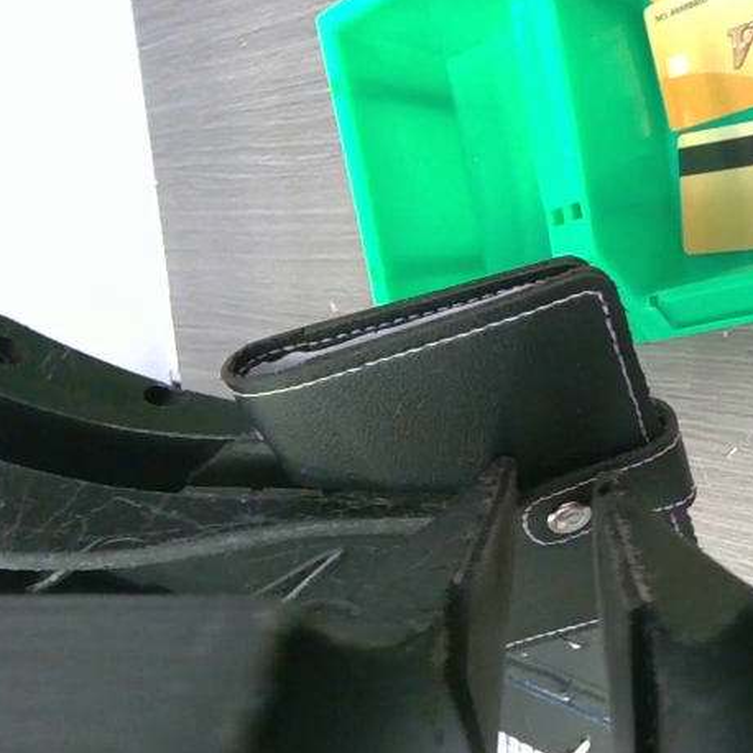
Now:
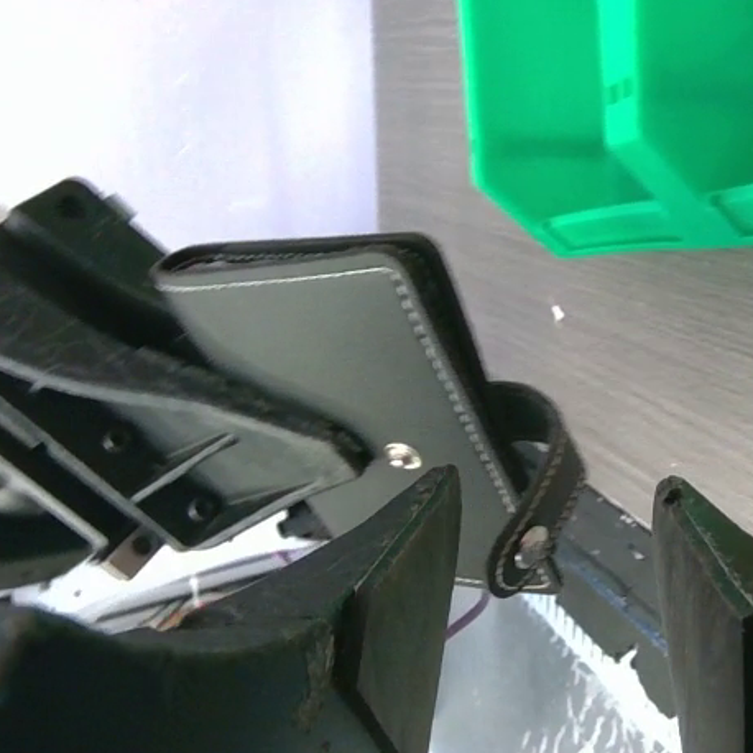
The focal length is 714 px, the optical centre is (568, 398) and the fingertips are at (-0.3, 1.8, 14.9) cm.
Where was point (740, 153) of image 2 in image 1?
[661, 258]
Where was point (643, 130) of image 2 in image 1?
[597, 246]
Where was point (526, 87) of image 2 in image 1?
[411, 213]
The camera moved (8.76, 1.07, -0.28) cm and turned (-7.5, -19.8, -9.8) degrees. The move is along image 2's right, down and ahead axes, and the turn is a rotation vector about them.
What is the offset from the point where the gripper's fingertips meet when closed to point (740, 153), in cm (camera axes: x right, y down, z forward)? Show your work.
Same point in image 1: (661, 258)
Lens distortion: small
With the camera's turn undone = (661, 258) rotated by (7.5, 19.8, 9.8) degrees = (980, 178)
Parallax in x = 980 - 740 = 240 px
Pixels from centre = 980 - 568 = 412 px
Depth = (focal length × move right - pixels from centre × move ahead) / parallax = (714 × 8.76 - 412 × (-0.28)) / 240 = (6254.64 - (-115.36)) / 240 = 6370 / 240 = 26.5 cm
Right of the camera = (x - centre x) × depth / focal length = (740 - 568) × 26.5 / 714 = 6.4 cm
Down from the camera = (y - centre y) × depth / focal length = (153 - 398) × 26.5 / 714 = -9.1 cm
Offset = (right, down, depth) - fingertips = (6.4, -9.1, 26.5) - (-0.3, 1.8, 14.9) = (6.7, -10.9, 11.6) cm
Would closing now pinch that exact spot? no
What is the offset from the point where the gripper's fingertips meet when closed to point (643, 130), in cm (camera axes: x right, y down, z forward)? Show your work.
Same point in image 1: (597, 246)
Lens distortion: small
With the camera's turn undone = (597, 246) rotated by (7.5, 19.8, 9.8) degrees = (903, 157)
Parallax in x = 903 - 643 = 260 px
Pixels from centre = 903 - 568 = 335 px
Depth = (focal length × move right - pixels from centre × move ahead) / parallax = (714 × 8.76 - 335 × (-0.28)) / 260 = (6254.64 - (-93.8)) / 260 = 6348.44 / 260 = 24.4 cm
Right of the camera = (x - centre x) × depth / focal length = (643 - 568) × 24.4 / 714 = 2.6 cm
Down from the camera = (y - centre y) × depth / focal length = (130 - 398) × 24.4 / 714 = -9.2 cm
Offset = (right, down, depth) - fingertips = (2.6, -9.2, 24.4) - (-0.3, 1.8, 14.9) = (2.9, -11.0, 9.5) cm
Would closing now pinch that exact spot? no
